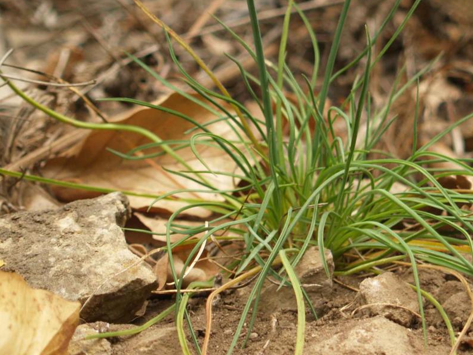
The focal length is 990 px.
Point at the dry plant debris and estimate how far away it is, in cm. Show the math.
Location: (149, 167)
Opposite edges: (45, 174), (236, 138)
Size in pixels = √((236 − 45)² + (174 − 138)²) = 194 px
Real size ≈ 8.9 cm
Depth = focal length × real size / size in pixels = 990 × 8.9 / 194 = 45.4 cm
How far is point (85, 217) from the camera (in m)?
0.40
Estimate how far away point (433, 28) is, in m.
0.68
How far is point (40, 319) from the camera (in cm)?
33.7
